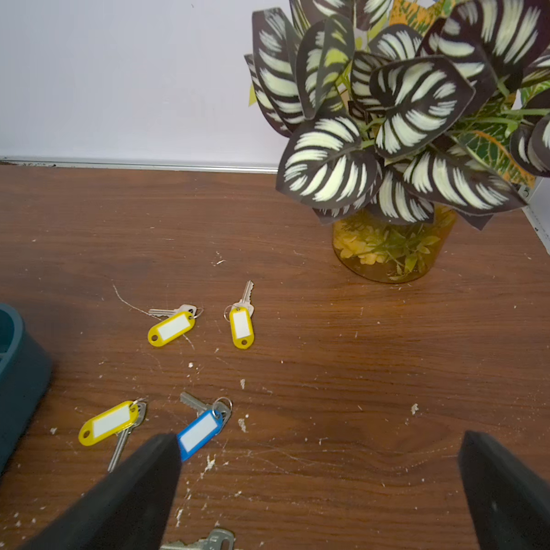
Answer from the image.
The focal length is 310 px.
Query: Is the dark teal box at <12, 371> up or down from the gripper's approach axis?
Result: down
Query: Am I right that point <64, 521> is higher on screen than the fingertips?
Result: no
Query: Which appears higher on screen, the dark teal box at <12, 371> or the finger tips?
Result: the dark teal box at <12, 371>
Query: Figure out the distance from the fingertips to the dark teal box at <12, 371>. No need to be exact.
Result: 0.30 m
